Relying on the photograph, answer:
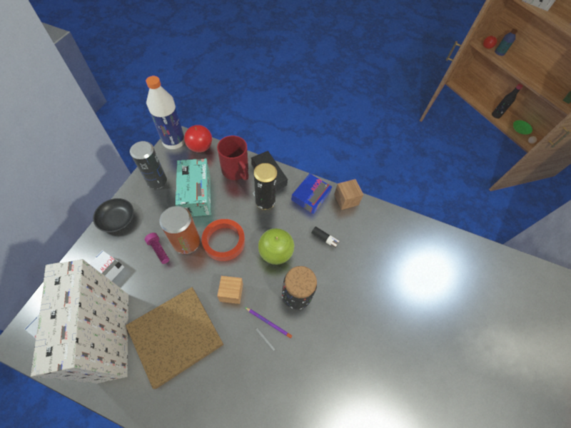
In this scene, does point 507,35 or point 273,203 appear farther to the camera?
point 507,35

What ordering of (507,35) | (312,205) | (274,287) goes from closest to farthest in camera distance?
(274,287), (312,205), (507,35)

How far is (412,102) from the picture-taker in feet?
7.099

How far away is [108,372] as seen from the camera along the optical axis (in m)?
0.586

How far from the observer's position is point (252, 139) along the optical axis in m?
1.939

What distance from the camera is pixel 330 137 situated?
1.979 m

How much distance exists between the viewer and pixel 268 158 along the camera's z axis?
0.914m

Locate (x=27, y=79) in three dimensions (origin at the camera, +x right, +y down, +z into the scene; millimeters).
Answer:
(-697, -363, 904)

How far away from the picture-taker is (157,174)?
2.745 ft

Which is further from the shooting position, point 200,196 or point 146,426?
point 200,196

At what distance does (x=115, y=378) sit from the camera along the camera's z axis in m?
0.653

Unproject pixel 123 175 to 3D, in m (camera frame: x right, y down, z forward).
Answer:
(-0.691, -0.166, 1.432)

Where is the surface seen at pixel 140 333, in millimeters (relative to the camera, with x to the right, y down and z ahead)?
(-296, 245, 687)

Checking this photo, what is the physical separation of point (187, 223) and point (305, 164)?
1.244m

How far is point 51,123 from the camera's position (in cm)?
101.8

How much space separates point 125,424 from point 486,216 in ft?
5.960

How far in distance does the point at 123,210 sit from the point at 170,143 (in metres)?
0.223

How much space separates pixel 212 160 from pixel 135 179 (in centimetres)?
21.0

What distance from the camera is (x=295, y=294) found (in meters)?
0.666

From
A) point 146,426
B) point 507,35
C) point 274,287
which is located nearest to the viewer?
point 146,426

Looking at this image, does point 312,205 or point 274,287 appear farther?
point 312,205

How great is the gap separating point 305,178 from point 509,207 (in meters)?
1.471

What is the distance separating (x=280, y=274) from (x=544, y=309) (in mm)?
620
